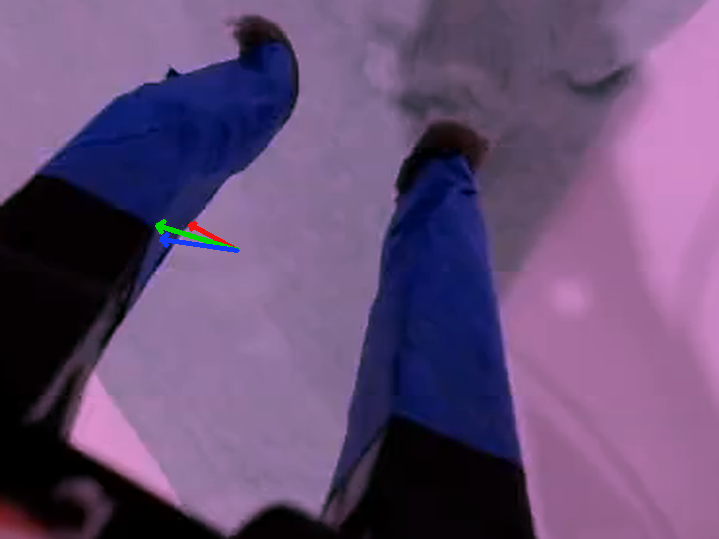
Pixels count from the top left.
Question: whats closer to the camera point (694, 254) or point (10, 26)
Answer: Point (694, 254)

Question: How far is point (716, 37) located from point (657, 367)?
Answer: 10.8 cm

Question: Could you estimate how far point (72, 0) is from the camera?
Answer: 38.5 cm

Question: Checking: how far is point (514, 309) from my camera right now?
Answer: 33.2 cm

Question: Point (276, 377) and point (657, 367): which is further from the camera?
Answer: Point (276, 377)

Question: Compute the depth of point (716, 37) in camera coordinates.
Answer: 28.0 cm

